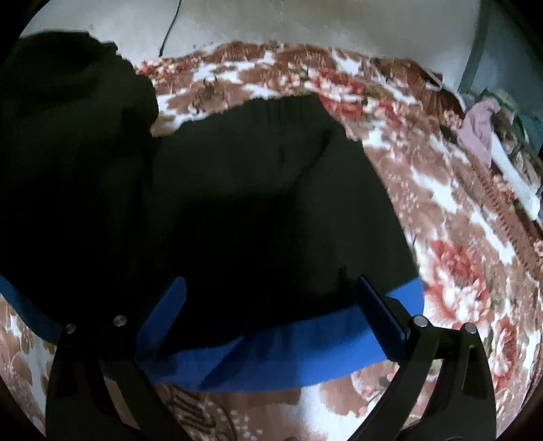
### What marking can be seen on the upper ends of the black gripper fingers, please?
Small round screw-like dots

### Does the gap between the lens and the spot at pixel [361, 102] exceed 23 cm? Answer yes or no.
yes

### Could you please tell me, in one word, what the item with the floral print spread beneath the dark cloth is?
Fabric

### i need the depth for the large black garment near [265, 190]
Answer in centimetres.
The camera is 18.1 cm from the large black garment near [265, 190].

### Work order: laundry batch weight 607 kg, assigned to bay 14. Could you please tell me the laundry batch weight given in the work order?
607 kg

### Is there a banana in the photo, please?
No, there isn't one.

